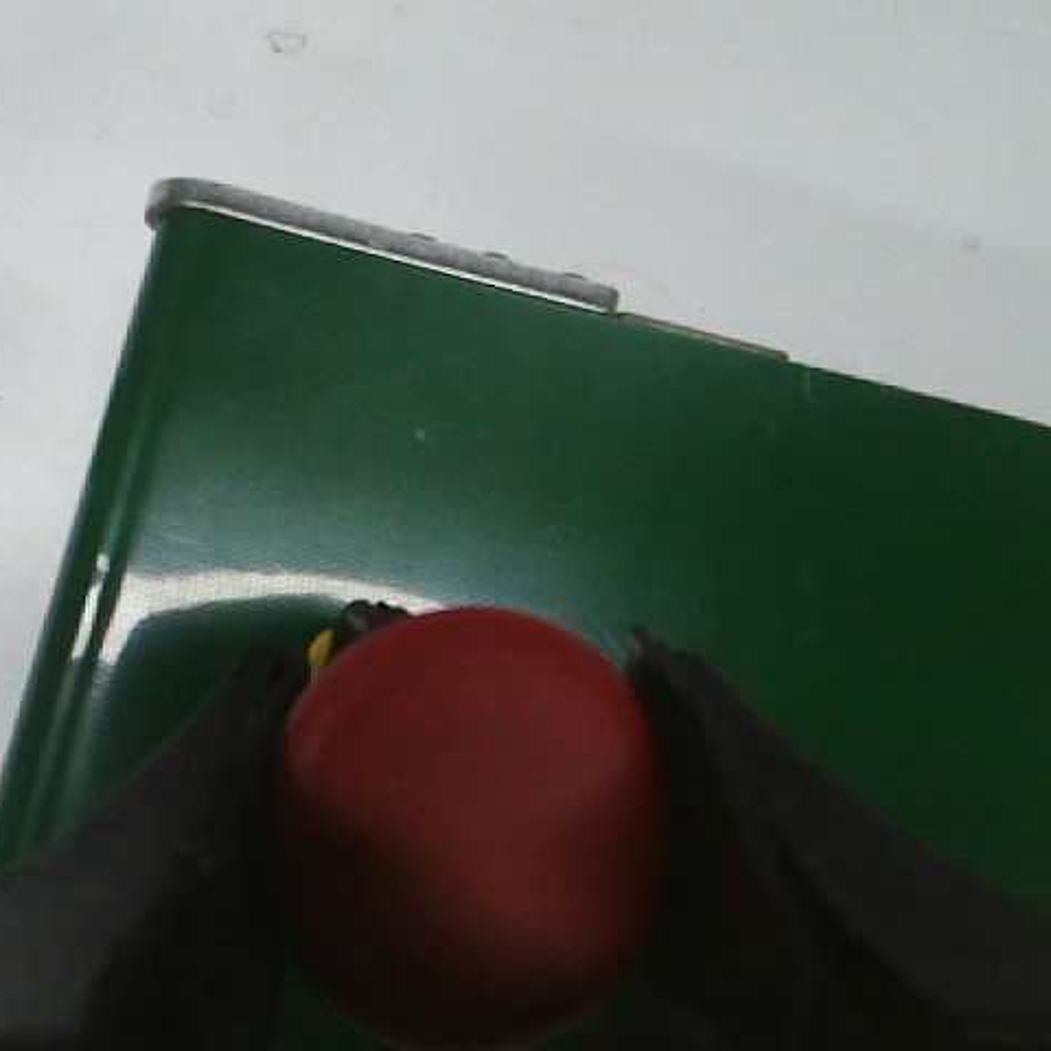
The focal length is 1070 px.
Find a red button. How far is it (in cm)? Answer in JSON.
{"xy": [471, 793], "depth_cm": 10.1}
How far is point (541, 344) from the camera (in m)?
0.18
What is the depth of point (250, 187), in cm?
25.4
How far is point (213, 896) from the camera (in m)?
0.08
